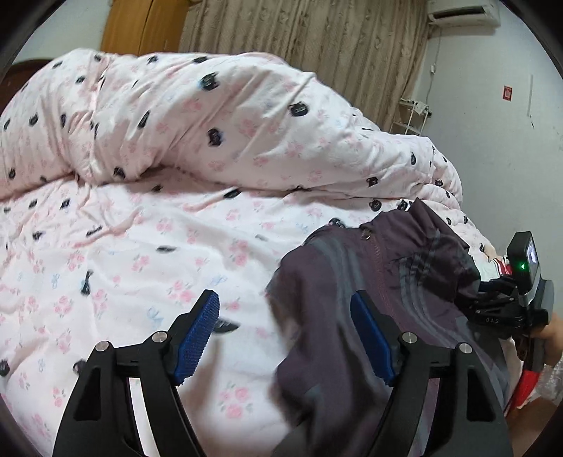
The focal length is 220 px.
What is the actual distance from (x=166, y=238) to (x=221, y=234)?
82 millimetres

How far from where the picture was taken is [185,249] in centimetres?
23.6

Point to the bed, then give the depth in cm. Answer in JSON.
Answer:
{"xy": [158, 246], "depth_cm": 23.0}

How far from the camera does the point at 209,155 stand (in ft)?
1.100

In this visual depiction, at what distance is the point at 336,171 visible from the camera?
0.336 metres

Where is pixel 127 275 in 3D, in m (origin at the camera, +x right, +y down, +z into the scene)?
(-0.164, 0.041, 0.183)

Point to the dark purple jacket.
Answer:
(379, 281)

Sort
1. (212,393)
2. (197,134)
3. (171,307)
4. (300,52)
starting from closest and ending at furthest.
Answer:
(212,393), (171,307), (197,134), (300,52)

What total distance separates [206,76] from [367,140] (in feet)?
0.937

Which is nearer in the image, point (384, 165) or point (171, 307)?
point (171, 307)

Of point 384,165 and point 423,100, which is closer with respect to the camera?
point 384,165

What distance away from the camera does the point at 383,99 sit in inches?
63.35

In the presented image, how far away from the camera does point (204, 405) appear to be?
4.36 inches

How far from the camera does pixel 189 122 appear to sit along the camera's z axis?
27.8cm

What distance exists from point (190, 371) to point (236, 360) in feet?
0.277

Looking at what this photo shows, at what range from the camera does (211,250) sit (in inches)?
9.50

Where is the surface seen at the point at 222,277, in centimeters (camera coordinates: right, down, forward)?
(-6.3, 4.2, 21.8)

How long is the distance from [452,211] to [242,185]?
63.0cm

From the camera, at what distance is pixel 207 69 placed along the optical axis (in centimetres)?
24.2
